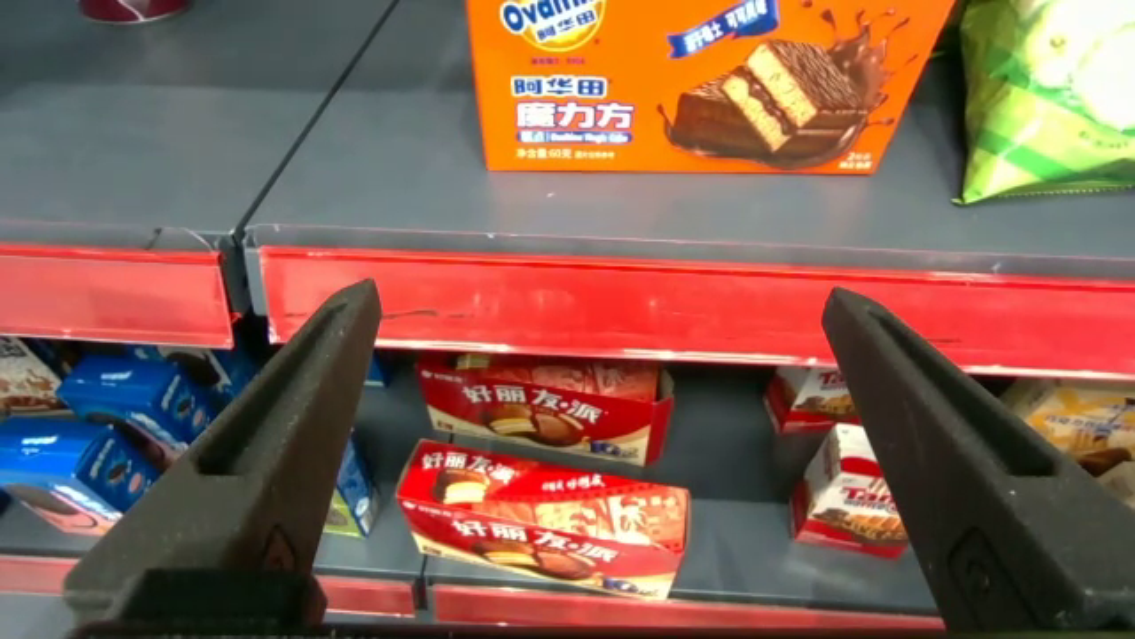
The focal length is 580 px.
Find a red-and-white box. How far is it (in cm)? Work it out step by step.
Pixel: (529, 517)
Opposite edges: (397, 492), (682, 548)
Apparent size = sqrt((682 - 397)^2 + (548 - 492)^2) = 290 px
Actual size ≈ 24.3 cm
Depth = focal length * actual size / apparent size = 580 * 24.3 / 290 = 48.6 cm
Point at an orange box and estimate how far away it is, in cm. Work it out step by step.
Pixel: (632, 86)
Opposite edges: (477, 86), (914, 86)
Apparent size = 914 - 477 = 437 px
Actual size ≈ 17.7 cm
Depth = focal length * actual size / apparent size = 580 * 17.7 / 437 = 23.5 cm
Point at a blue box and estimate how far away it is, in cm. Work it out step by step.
Pixel: (119, 391)
Opposite edges: (126, 425), (156, 363)
Apparent size = sqrt((156 - 126)^2 + (425 - 363)^2) = 69 px
Actual size ≈ 6.1 cm
Depth = focal length * actual size / apparent size = 580 * 6.1 / 69 = 51.3 cm
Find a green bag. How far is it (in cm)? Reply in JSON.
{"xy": [1047, 47], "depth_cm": 23.4}
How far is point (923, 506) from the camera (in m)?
0.090
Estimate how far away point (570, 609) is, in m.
0.547
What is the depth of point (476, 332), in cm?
24.5
